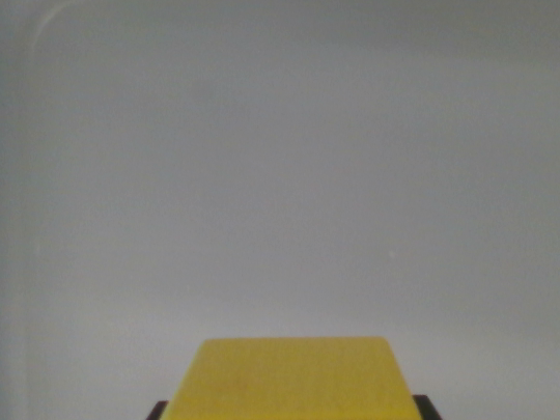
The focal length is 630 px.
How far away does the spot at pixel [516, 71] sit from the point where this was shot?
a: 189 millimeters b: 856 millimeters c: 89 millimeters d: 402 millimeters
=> d: 402 millimeters
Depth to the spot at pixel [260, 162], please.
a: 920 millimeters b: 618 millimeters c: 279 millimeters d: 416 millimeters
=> d: 416 millimeters
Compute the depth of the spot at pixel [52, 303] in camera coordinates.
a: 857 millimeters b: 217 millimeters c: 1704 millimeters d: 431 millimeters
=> d: 431 millimeters
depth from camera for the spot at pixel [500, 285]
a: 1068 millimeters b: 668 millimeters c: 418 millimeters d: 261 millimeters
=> c: 418 millimeters
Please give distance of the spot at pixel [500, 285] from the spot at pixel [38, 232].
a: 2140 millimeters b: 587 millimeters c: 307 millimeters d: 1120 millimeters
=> c: 307 millimeters
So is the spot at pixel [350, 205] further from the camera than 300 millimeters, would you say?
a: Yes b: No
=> a: Yes
